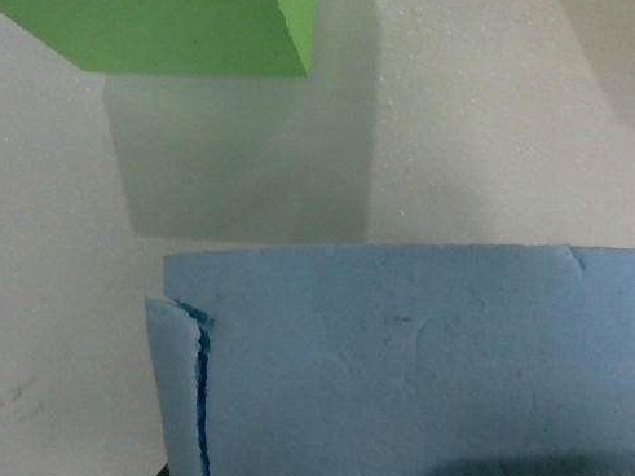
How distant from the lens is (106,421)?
142 mm

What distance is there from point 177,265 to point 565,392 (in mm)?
49

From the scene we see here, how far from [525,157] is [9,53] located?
153 millimetres

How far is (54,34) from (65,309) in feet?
0.241

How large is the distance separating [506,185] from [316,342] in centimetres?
9.4

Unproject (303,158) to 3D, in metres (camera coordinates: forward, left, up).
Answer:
(0.143, 0.004, 0.022)

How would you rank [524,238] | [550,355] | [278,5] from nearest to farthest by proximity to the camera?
1. [550,355]
2. [278,5]
3. [524,238]

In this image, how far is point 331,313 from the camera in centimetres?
6.1

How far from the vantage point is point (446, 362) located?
0.197 ft

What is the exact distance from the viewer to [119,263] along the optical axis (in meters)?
0.146

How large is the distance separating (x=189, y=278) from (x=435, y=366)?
0.104 ft

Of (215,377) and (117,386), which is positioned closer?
(215,377)

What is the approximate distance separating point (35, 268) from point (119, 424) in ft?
0.166

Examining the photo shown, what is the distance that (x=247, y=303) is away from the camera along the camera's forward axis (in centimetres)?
6.3

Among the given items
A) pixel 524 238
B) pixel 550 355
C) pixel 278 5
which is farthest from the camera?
pixel 524 238

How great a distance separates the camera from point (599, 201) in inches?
5.25

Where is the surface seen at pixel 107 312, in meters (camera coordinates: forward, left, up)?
(0.145, 0.059, -0.021)

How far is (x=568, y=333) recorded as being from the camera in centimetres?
6.0

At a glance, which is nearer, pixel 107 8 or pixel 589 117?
pixel 107 8

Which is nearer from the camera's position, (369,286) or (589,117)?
(369,286)

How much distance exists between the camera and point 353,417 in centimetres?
6.0

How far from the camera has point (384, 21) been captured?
0.144 metres

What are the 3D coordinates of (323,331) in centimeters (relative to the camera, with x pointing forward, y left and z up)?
(6.1, -0.1, -1.1)
